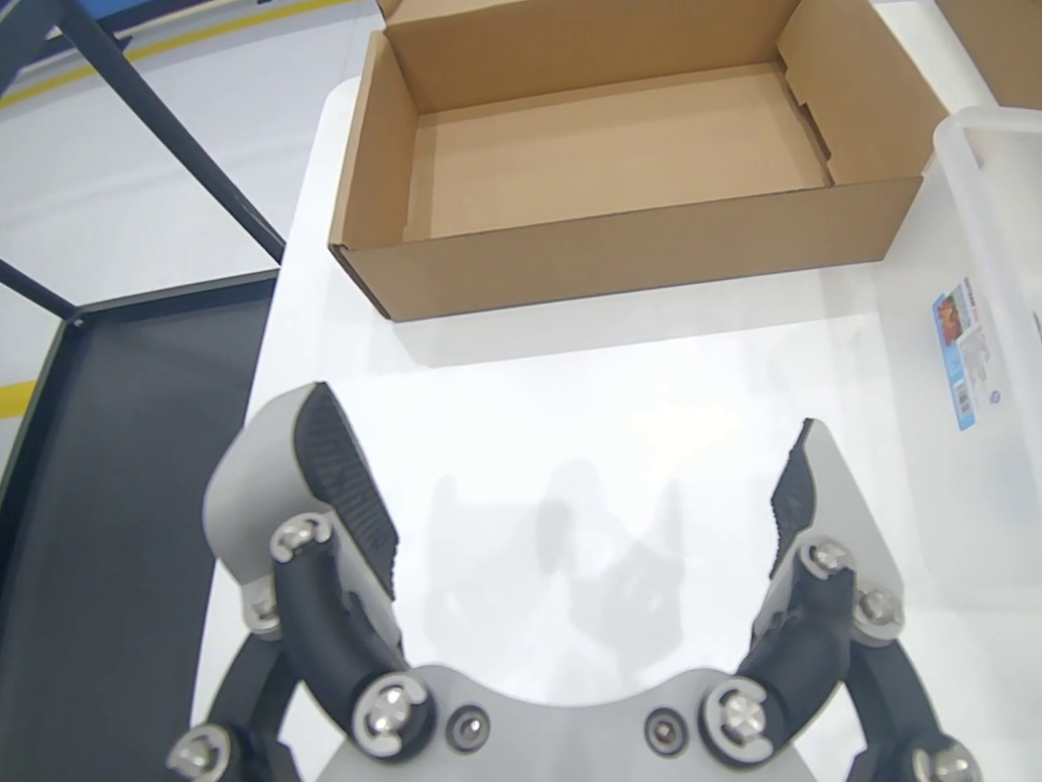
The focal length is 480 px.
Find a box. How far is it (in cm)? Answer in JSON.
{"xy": [616, 82], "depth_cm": 35.9}
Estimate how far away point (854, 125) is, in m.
0.28
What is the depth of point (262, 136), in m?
1.13
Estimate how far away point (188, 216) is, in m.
1.02
